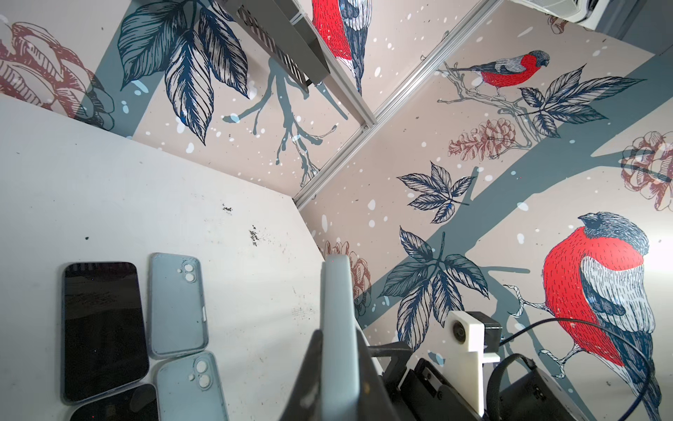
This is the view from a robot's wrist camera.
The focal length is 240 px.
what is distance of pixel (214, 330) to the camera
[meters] around 0.38 meters
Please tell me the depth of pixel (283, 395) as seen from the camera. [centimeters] around 39 centimeters
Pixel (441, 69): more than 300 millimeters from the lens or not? yes
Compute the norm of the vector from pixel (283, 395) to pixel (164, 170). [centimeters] around 48 centimeters
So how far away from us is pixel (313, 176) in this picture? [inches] around 37 inches
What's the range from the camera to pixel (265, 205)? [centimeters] around 75 centimeters
